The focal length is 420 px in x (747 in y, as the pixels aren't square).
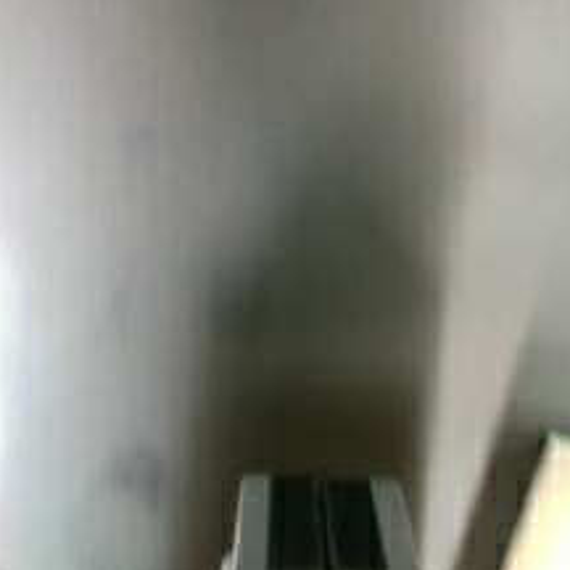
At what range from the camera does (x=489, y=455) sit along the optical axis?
0.426ft

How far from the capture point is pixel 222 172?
0.326 ft

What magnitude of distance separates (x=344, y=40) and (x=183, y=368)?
0.208ft

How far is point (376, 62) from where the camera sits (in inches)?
3.70

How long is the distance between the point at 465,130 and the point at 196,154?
64 millimetres

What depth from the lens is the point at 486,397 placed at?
12.3cm

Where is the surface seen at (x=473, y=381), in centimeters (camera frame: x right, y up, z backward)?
(5.5, -1.6, -12.1)

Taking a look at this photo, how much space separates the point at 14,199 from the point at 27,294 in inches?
0.57

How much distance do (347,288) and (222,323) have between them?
0.110ft

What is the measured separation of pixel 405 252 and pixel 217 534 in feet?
0.249

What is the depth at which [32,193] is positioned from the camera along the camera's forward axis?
98 mm

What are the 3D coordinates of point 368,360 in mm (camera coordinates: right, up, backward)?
(23, -12, -117)

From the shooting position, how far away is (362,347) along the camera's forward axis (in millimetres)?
116

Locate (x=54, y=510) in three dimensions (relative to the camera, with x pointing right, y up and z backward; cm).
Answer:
(-6.9, -3.8, -12.6)

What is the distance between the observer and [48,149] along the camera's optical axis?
0.096 metres

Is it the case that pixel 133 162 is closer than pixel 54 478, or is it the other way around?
pixel 133 162

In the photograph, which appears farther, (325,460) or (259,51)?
(325,460)

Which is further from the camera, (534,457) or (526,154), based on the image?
(534,457)

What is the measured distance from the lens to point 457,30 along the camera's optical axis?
9.3cm

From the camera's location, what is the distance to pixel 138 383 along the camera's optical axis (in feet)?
0.377
